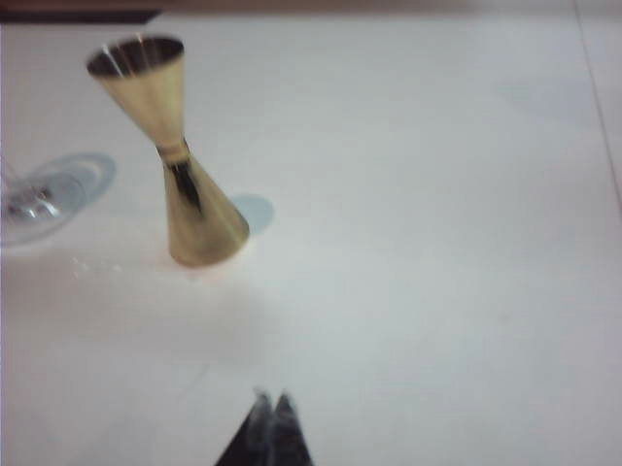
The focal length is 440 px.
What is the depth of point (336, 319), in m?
0.235
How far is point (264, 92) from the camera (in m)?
0.426
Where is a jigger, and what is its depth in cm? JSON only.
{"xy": [139, 70], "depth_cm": 19.0}
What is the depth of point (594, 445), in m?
0.180
